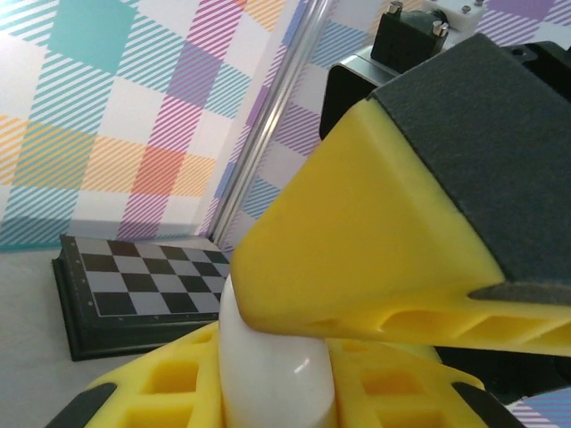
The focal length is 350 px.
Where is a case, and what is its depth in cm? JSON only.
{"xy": [275, 384], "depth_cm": 5.4}
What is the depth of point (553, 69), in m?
0.075
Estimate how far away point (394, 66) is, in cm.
12.8
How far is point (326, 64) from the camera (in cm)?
71.6
